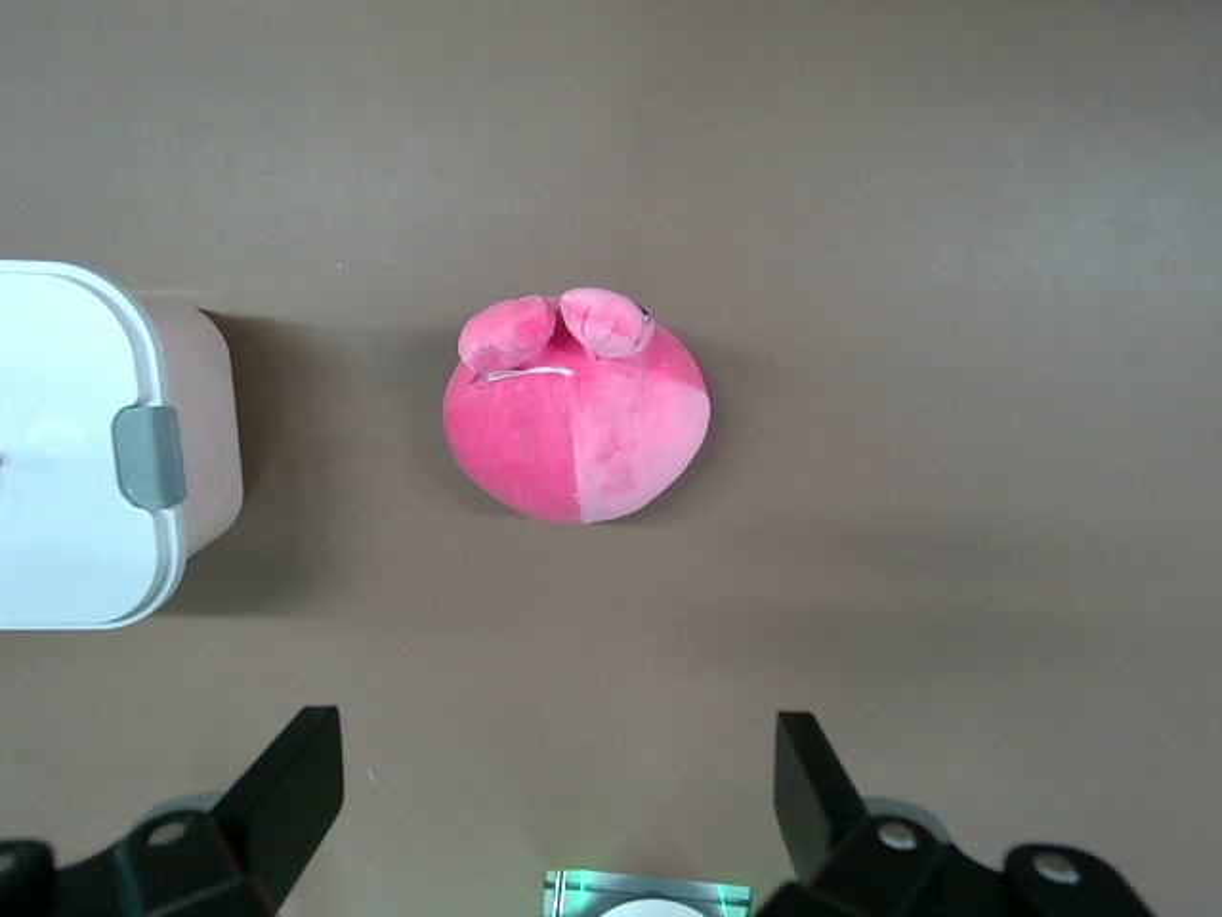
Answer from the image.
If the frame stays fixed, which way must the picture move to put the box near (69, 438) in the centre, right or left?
Right
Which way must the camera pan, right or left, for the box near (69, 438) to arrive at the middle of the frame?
Left
